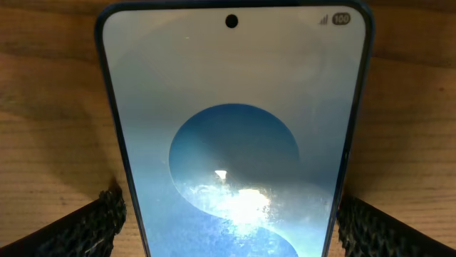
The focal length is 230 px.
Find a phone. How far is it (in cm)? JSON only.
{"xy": [235, 74], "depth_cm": 6.5}
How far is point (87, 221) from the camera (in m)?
0.078
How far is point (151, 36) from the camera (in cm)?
6.2
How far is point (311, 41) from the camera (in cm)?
6.2
